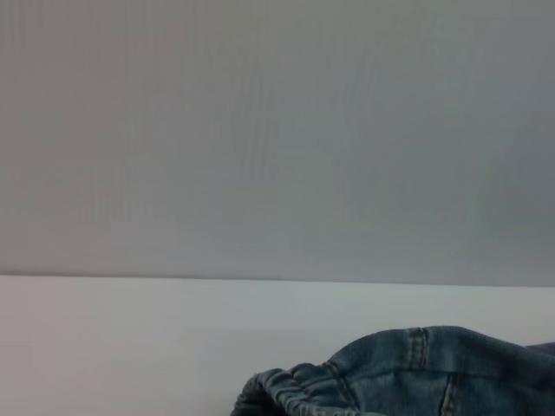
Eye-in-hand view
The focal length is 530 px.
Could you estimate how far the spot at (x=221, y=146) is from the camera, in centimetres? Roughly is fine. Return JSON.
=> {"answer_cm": 38}
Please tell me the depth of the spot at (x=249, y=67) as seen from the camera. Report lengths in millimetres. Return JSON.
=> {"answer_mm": 352}
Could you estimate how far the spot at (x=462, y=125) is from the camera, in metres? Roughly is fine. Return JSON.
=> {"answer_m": 0.39}
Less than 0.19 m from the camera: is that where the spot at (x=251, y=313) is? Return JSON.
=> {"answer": false}
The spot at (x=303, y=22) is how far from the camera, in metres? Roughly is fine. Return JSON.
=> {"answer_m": 0.34}
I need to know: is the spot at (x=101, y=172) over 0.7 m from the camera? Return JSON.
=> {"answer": false}
